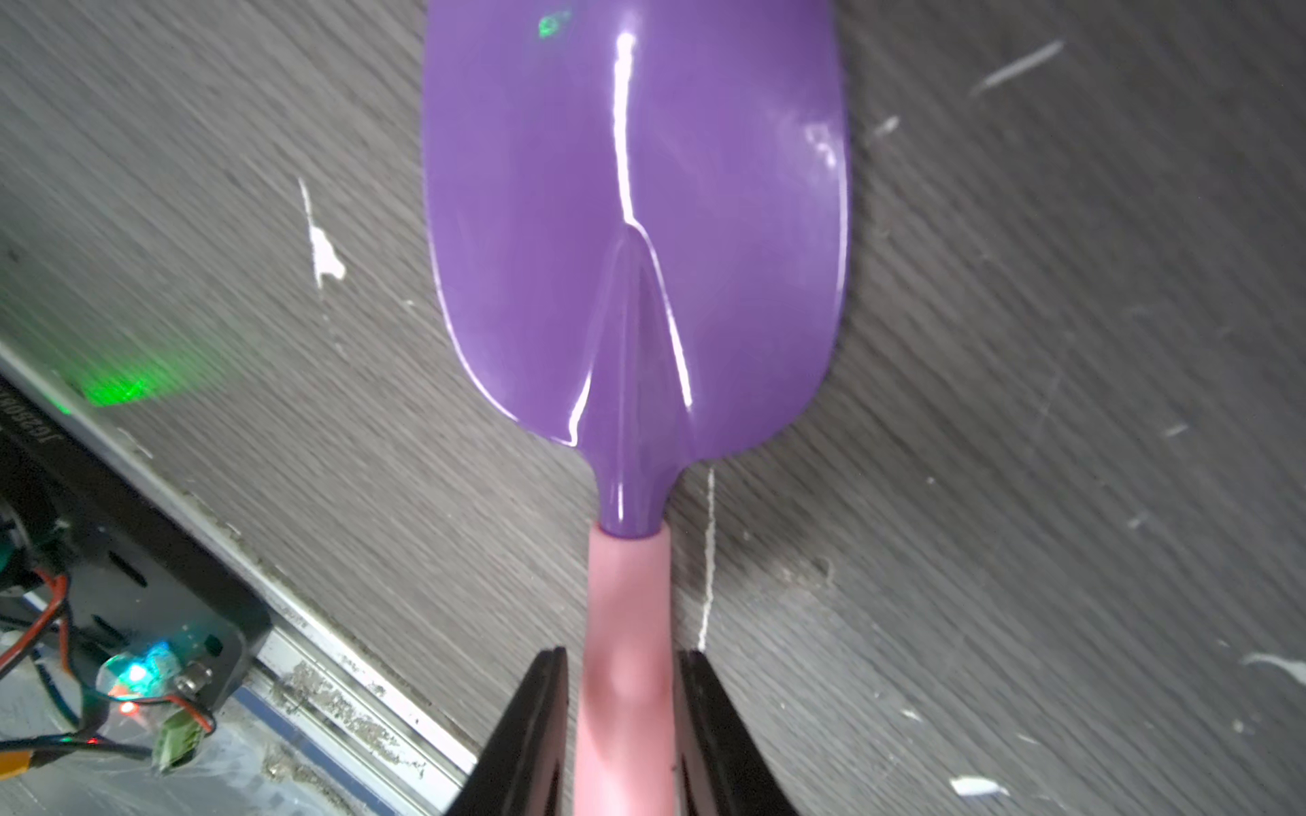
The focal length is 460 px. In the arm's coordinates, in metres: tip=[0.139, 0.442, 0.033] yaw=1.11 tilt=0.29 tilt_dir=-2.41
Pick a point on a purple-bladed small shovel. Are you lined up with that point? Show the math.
Purple-bladed small shovel: at (637, 212)
Going straight down, the gripper lands at: (631, 672)
Error right in the picture ~ -0.003 m
Error up in the picture ~ 0.083 m
Picture right, in the arm's axes = (cos(yaw), sin(yaw)) = (cos(1.11), sin(1.11)) = (0.445, 0.896)
Picture up, in the arm's axes = (-sin(yaw), cos(yaw)) = (-0.896, 0.445)
Move = error right * picture right + error up * picture up = -0.003 * (0.445, 0.896) + 0.083 * (-0.896, 0.445) = (-0.076, 0.034) m
Target = tip + move = (0.139, 0.442) + (-0.076, 0.034) = (0.063, 0.476) m
Length of the move = sqrt((-0.076)**2 + 0.034**2) = 0.083 m
Lined up (within 0.02 m)? 0.083 >= 0.02, so no
